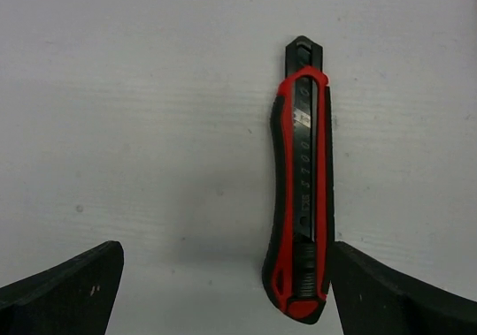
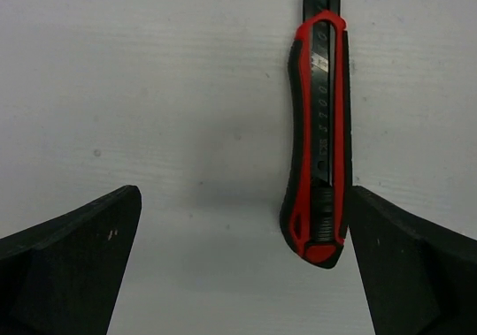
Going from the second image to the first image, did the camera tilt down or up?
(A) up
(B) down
(A)
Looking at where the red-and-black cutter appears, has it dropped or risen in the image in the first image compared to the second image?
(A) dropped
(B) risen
(A)
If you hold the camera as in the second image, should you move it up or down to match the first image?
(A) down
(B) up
(B)
